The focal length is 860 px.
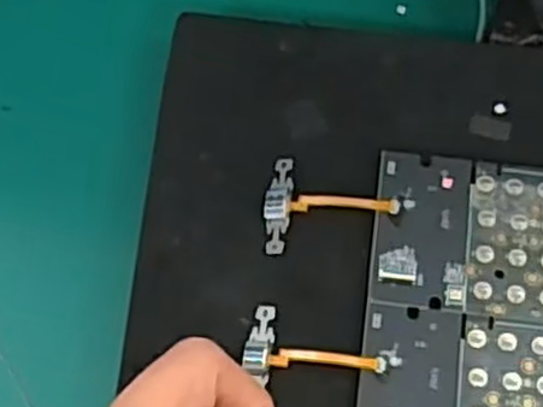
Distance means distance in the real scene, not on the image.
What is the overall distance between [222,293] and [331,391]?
0.050 m

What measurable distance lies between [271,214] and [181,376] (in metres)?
0.083

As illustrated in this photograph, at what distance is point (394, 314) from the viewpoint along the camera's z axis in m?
0.284

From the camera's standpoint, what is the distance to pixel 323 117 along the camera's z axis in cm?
31.3

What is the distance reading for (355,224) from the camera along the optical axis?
29.6cm

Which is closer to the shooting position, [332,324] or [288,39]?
[332,324]

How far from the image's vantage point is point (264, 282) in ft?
0.957

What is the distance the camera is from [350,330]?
0.926 ft

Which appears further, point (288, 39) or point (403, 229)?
point (288, 39)

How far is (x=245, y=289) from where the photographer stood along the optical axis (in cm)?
29.1

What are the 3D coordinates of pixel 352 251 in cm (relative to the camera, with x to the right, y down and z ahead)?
(2.8, 1.6, 29.3)

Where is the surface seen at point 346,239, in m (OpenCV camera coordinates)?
(0.026, 0.012, 0.295)

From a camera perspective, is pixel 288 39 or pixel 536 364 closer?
pixel 536 364

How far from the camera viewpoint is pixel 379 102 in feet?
1.034

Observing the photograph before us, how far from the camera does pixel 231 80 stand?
12.63 inches

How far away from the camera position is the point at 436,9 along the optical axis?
361 mm

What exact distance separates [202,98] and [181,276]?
0.222 feet

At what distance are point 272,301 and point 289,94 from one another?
78 mm

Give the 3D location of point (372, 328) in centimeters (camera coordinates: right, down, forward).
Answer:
(3.3, 4.1, 28.2)

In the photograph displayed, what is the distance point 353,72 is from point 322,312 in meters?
0.092

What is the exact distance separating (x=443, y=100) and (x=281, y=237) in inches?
3.17
